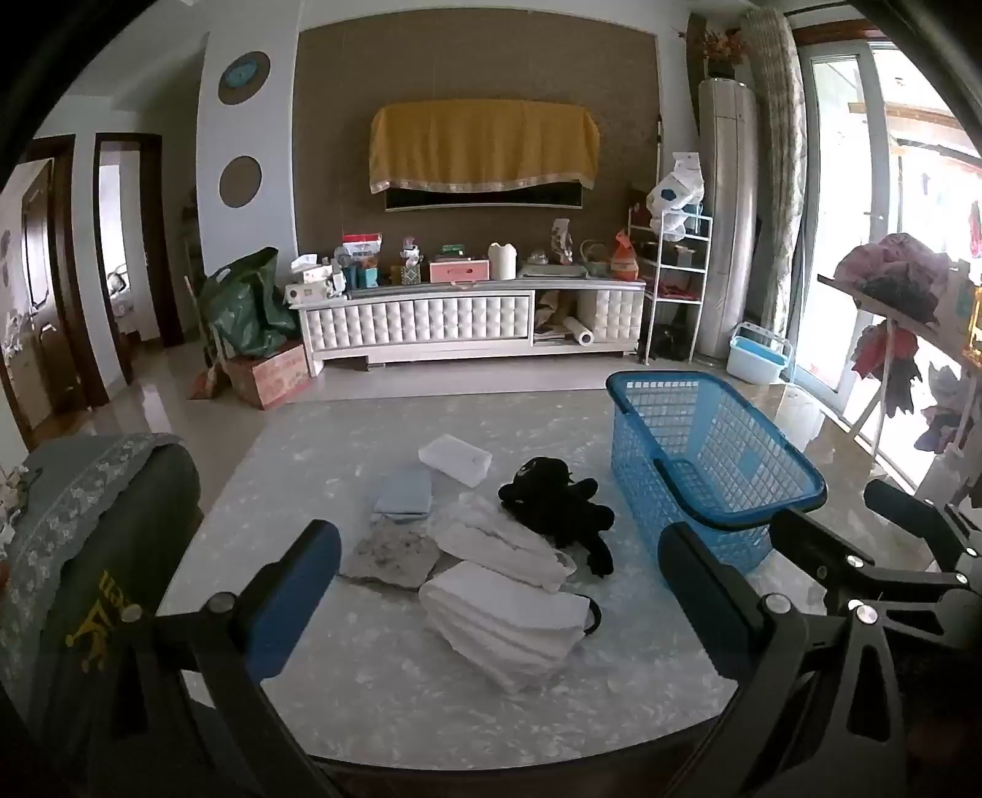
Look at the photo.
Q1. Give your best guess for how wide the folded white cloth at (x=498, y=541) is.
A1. 57 mm.

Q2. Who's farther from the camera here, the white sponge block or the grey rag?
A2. The white sponge block.

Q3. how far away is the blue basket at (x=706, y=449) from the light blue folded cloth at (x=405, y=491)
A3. 413 mm.

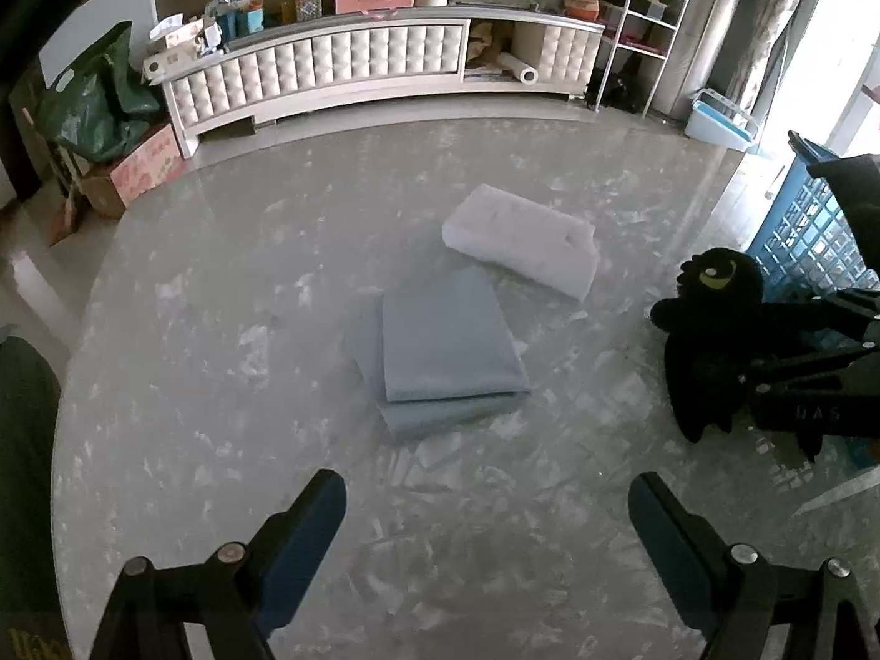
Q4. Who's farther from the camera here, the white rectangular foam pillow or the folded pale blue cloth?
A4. The white rectangular foam pillow.

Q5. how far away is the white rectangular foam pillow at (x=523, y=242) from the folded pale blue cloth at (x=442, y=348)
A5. 88 mm.

